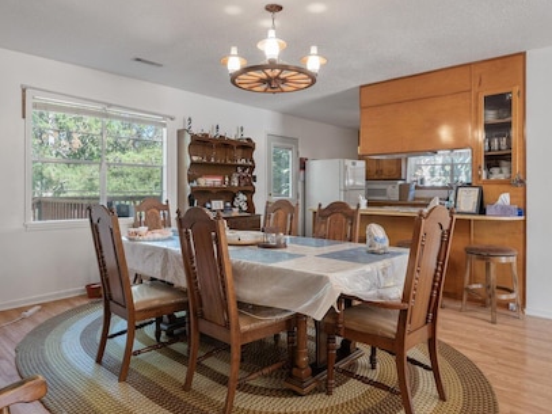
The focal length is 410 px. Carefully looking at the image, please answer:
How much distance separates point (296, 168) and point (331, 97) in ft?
5.64

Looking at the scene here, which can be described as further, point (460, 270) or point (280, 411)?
point (460, 270)

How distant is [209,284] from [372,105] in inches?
144

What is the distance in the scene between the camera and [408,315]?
1922 millimetres

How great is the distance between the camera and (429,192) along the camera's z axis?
508 cm

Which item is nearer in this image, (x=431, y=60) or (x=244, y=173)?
(x=431, y=60)

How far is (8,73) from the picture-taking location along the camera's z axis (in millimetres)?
3804

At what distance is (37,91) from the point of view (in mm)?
3996

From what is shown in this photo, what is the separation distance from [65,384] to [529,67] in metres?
4.57

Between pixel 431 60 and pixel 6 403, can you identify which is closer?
pixel 6 403

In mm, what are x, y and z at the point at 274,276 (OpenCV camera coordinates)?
(-7, 356, 2107)

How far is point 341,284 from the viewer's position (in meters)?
1.96

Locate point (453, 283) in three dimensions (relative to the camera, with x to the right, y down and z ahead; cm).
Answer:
(189, 80, 434)

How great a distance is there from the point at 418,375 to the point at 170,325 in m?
1.80

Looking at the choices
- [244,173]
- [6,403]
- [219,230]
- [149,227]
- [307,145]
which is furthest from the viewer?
[307,145]

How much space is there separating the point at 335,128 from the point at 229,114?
2.92 m

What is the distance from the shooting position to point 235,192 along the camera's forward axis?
589 centimetres

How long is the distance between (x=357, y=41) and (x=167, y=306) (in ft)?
8.81

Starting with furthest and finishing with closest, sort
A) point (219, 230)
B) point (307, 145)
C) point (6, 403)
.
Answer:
point (307, 145) → point (219, 230) → point (6, 403)

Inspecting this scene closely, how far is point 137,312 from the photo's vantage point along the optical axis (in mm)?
2397

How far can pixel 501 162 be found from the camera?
4.09m

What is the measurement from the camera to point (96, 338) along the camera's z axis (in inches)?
121

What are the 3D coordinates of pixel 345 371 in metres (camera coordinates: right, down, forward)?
(0.37, 0.89, 2.22)
